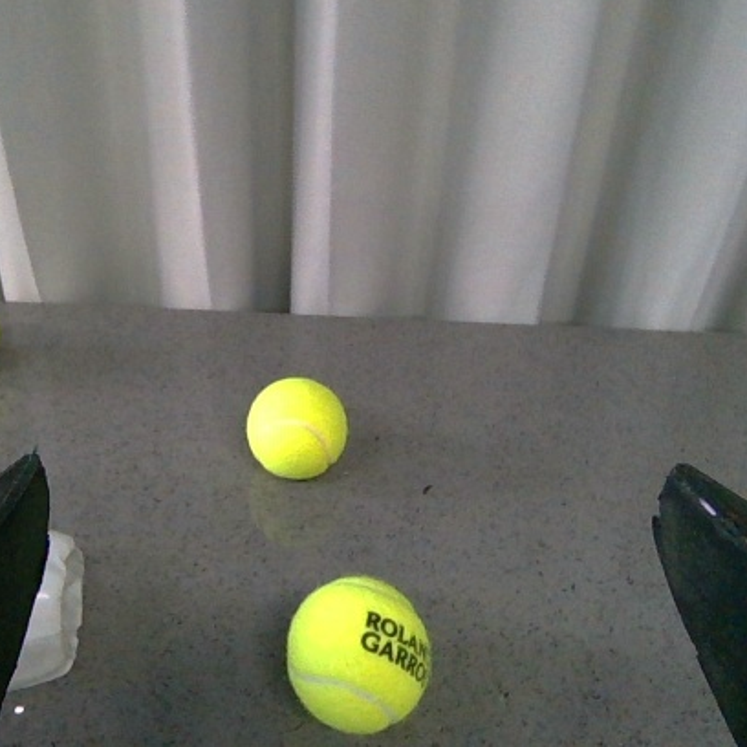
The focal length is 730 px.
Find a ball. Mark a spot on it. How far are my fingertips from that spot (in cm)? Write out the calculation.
Where the fingertips would meet: at (338, 480), depth ≈ 10.0 cm
Ball: at (359, 645), depth ≈ 31.4 cm
Forward = object depth − fingertip depth = 31.4 − 10.0 = 21.4 cm
Right of the fingertips ≈ 2.6 cm
Down from the fingertips ≈ 12.0 cm
Distance = √(forward² + right² + down²) = √(21.4² + 2.6² + 12.0²) = 24.7 cm
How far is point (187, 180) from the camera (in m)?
0.64
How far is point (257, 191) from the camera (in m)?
0.68
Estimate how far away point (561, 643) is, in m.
0.39
